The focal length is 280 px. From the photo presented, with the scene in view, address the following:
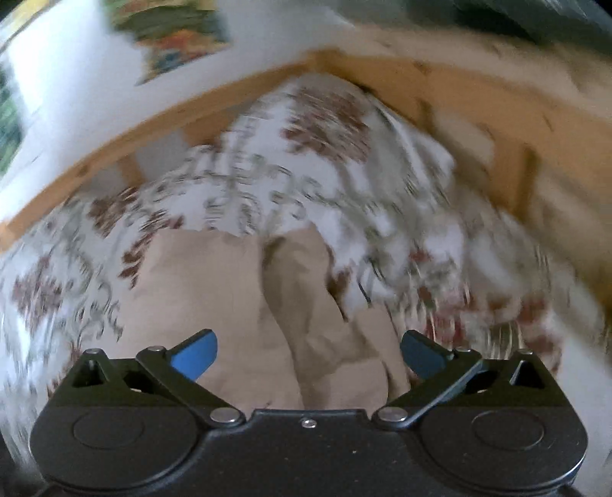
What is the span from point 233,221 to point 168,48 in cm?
48.7

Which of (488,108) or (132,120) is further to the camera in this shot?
(132,120)

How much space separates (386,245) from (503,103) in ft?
0.678

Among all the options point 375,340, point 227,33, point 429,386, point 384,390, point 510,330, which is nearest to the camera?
point 429,386

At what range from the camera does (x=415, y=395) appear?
0.062 meters

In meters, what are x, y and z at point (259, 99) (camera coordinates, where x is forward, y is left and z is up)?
(0.563, 0.113, 0.372)

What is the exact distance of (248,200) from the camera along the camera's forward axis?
1.412 ft

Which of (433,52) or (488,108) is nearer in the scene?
(488,108)

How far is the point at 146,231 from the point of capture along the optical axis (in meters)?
0.472

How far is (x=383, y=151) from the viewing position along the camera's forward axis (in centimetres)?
39.9

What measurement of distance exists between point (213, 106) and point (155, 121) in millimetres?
139

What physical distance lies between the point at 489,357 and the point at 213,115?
659mm

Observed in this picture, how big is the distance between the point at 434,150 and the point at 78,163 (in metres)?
0.764

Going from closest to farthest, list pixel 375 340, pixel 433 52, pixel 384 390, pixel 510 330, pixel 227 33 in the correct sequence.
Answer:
pixel 510 330
pixel 384 390
pixel 375 340
pixel 433 52
pixel 227 33

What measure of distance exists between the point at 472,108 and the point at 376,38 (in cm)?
25.9

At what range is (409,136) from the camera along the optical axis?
35.8 cm

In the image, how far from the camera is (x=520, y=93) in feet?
0.592

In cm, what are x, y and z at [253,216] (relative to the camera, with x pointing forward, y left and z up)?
(41.4, 8.4, 7.0)

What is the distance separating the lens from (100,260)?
1.566ft

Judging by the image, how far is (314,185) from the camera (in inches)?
15.59

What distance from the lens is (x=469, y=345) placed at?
165 mm

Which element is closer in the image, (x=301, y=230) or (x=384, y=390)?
(x=384, y=390)

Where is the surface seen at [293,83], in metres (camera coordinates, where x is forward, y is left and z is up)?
(0.477, 0.031, 0.353)
